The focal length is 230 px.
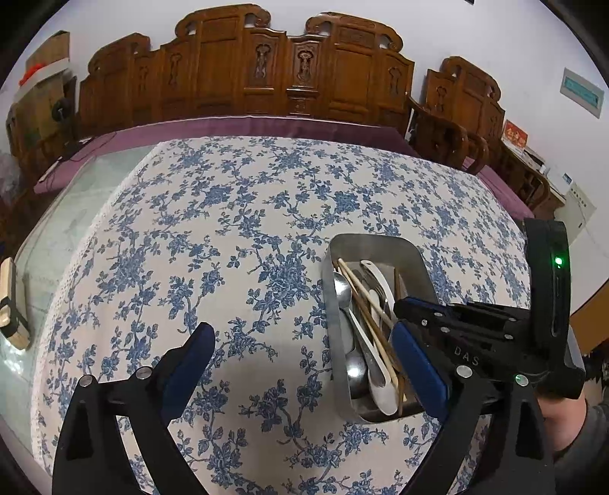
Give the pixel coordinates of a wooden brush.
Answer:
(13, 305)

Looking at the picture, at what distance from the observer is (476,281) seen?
32.9cm

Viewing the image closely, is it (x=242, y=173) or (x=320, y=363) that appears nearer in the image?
(x=320, y=363)

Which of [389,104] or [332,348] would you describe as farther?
[389,104]

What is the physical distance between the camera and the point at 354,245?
29.3cm

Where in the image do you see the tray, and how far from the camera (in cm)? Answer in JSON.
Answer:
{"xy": [381, 242], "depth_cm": 29.1}

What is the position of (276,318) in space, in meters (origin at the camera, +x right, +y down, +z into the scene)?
(-0.031, 0.067, 0.257)

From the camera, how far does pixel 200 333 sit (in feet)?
0.334

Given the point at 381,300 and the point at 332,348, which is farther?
the point at 381,300

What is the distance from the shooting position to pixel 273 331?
246 millimetres

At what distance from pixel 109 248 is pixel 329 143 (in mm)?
569

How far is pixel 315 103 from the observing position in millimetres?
1013

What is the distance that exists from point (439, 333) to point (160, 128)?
1323 mm

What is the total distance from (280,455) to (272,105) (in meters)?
1.292

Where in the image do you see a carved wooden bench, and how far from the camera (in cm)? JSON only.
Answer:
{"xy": [267, 76], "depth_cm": 90.9}

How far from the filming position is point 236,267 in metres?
0.293

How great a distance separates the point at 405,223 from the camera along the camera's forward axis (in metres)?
0.395

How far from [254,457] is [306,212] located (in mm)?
346

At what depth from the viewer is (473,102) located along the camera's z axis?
3.072 ft

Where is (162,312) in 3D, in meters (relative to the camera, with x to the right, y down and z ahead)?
(-0.169, 0.064, 0.239)
